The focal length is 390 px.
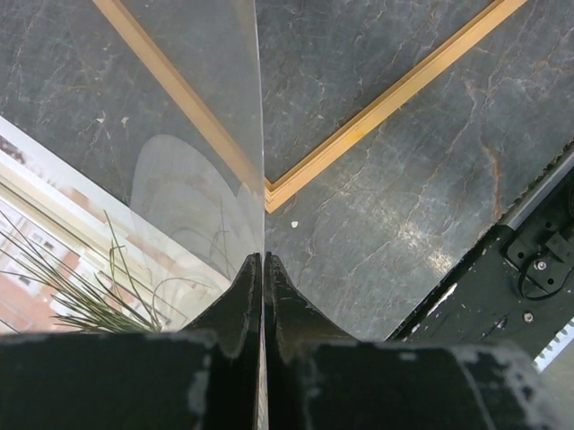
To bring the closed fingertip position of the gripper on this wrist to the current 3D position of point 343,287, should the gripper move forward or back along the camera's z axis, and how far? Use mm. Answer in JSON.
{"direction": "forward", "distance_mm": 252}

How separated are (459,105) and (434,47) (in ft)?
0.206

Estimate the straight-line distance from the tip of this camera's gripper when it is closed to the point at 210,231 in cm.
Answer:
25.7

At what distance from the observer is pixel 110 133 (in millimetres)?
390

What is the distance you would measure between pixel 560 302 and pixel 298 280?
10.43 inches

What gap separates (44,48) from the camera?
385mm

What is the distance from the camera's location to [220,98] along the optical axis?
15.41 inches

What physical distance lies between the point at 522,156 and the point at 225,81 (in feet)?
1.013

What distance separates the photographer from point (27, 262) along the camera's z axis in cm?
38.1

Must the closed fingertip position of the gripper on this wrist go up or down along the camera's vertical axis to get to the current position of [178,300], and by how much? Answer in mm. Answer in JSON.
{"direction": "down", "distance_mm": 69}

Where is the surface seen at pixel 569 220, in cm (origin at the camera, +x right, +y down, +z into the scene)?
(27.8, 0.6, 39.3)

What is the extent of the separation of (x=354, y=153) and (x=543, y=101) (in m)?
0.196

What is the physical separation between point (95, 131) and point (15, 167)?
9.1 centimetres

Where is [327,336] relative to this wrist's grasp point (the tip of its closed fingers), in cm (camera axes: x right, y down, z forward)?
(1.7, 0.5, -7.3)

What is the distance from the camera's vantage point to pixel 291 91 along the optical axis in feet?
1.288

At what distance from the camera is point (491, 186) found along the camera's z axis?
40.0 centimetres

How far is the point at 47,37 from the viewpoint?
38.5cm

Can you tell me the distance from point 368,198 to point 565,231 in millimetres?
194

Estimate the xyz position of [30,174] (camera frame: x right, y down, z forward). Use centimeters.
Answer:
(-26.4, -4.2, 38.5)

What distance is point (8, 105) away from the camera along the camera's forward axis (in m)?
0.386

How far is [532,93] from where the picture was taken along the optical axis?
1.305 ft

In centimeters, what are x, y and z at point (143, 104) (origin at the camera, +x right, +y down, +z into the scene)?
(-14.6, -11.3, 39.0)
